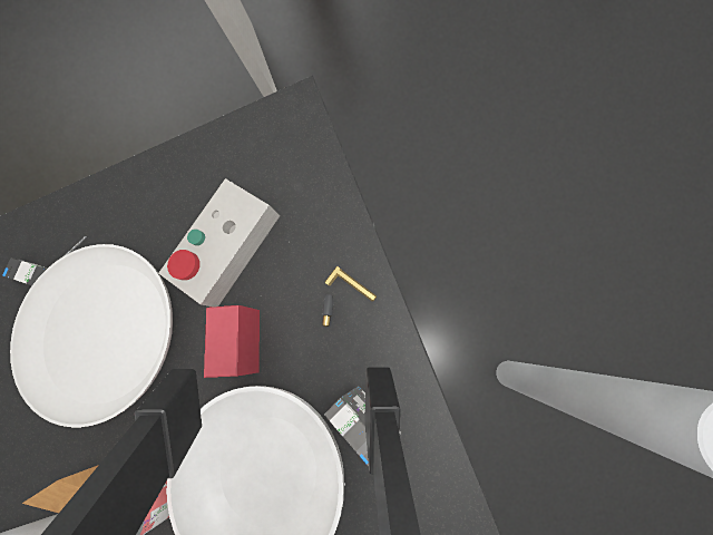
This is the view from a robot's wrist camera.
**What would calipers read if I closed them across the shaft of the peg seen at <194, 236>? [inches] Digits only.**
0.8

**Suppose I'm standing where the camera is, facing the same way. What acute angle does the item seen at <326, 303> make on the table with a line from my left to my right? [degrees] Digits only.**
84

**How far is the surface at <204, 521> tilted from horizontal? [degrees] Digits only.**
43

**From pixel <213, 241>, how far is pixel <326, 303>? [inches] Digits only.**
6.6

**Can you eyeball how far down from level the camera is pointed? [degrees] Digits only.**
75

